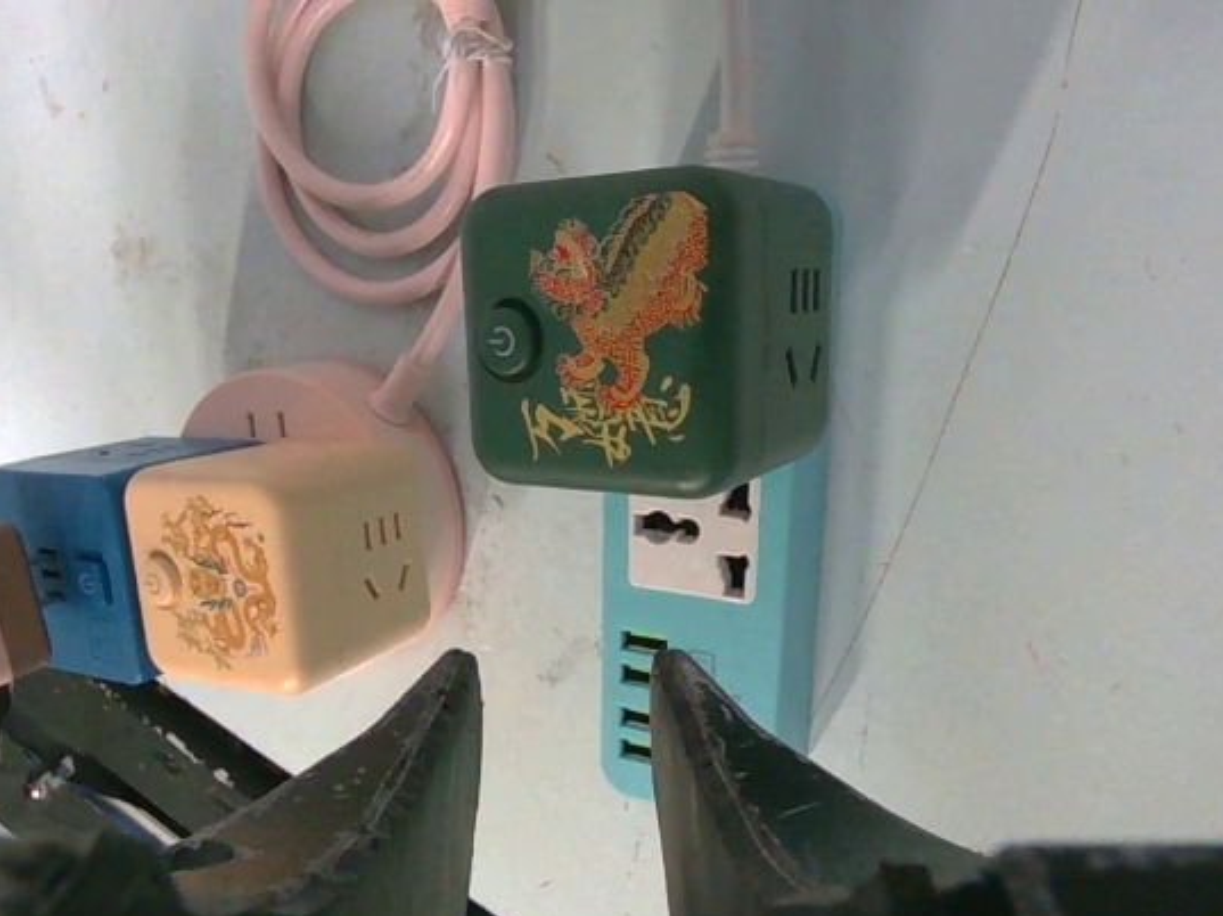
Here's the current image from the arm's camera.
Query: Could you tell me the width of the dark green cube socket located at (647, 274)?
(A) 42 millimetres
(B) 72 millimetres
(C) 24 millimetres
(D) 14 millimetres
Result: (B)
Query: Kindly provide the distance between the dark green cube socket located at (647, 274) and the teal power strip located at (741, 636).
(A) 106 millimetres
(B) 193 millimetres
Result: (A)
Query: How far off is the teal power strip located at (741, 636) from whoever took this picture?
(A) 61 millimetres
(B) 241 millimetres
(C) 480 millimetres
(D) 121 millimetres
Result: (B)
